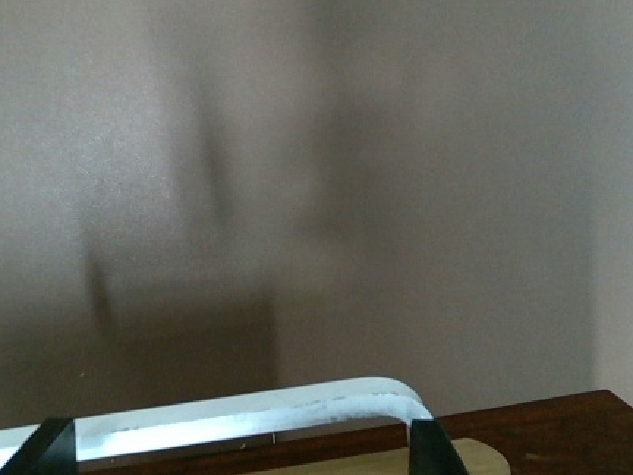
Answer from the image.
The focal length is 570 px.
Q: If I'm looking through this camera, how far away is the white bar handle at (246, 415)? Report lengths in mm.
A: Roughly 163mm from the viewpoint.
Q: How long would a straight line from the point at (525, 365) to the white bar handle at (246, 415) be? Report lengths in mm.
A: Looks like 217mm.
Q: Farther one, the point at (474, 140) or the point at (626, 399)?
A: The point at (626, 399), by depth.
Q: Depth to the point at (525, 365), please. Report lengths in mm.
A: Close to 330mm.
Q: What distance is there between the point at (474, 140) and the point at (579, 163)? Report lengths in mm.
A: My estimate is 59mm.
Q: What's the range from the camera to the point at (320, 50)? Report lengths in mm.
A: Somewhere near 269mm.
